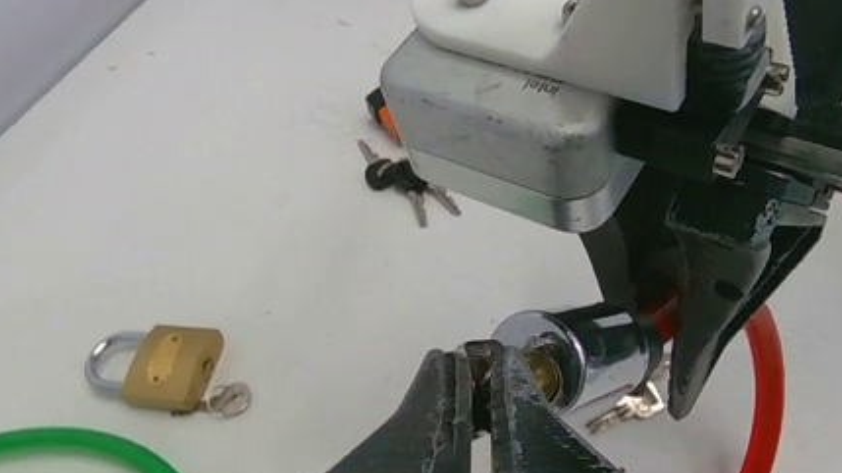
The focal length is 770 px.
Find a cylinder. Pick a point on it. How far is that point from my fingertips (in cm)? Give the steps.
Where the fingertips would meet: pixel (484, 368), depth ≈ 14.9 cm
Cylinder: pixel (603, 350), depth ≈ 17.3 cm
Forward = object depth - fingertip depth = 17.3 - 14.9 = 2.4 cm
Right of the fingertips ≈ 2.7 cm
Down from the fingertips ≈ -0.1 cm
Distance = sqrt(forward^2 + right^2 + down^2) = sqrt(2.4^2 + 2.7^2 + (-0.1)^2) = 3.6 cm
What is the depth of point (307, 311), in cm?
44.6
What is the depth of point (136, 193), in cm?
52.7
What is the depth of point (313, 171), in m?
0.52
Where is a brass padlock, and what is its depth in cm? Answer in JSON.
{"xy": [175, 360], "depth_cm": 41.5}
